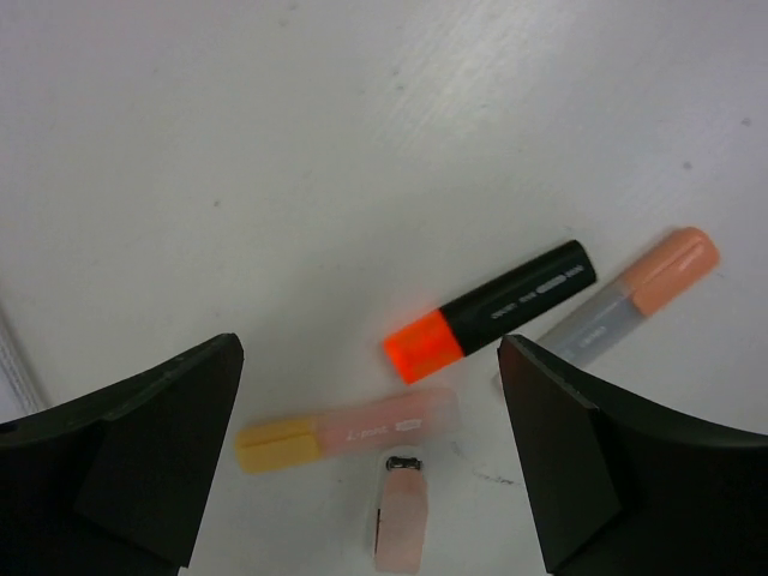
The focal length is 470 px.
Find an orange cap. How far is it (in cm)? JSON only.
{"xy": [687, 257], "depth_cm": 20.8}
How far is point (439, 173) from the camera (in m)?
0.217
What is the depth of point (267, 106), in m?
0.212
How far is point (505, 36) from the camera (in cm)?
20.4
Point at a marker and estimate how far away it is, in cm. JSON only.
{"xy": [473, 321], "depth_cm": 21.6}
